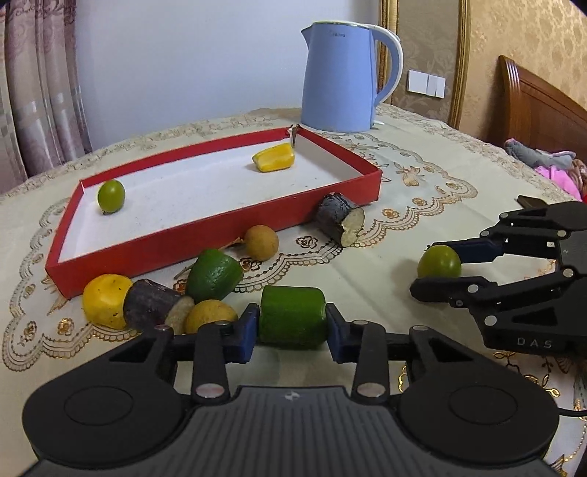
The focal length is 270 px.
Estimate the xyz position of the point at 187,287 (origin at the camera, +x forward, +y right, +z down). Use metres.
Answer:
(0.164, -0.066, 0.027)

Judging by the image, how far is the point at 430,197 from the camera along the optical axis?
0.30 meters

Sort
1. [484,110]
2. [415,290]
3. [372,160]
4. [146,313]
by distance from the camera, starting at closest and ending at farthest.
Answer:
[146,313]
[415,290]
[372,160]
[484,110]

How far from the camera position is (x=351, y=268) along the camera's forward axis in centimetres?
20.7

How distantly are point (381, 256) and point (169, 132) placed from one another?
1.623ft

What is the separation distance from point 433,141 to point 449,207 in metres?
0.30

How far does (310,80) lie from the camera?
472 mm

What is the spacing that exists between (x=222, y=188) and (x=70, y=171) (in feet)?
1.14

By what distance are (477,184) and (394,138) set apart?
19.5 centimetres

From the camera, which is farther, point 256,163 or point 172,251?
point 256,163

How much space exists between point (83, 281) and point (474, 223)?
1.247ft

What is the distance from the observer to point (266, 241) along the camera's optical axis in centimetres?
20.1

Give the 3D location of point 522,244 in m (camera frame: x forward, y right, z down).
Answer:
(0.142, 0.161, 0.000)

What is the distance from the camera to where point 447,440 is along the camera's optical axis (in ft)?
0.12

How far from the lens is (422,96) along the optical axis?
2.897 ft

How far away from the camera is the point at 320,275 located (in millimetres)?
201

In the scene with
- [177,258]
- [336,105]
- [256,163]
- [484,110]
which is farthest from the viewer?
[484,110]

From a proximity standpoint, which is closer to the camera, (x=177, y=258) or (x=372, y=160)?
(x=177, y=258)

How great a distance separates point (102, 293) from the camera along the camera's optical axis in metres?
0.14

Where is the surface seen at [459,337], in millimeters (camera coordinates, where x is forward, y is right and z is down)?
(152, 113, 63)

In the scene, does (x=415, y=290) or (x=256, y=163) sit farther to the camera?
(x=256, y=163)

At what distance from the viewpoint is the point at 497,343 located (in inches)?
4.11

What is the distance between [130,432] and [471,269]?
25.4 cm
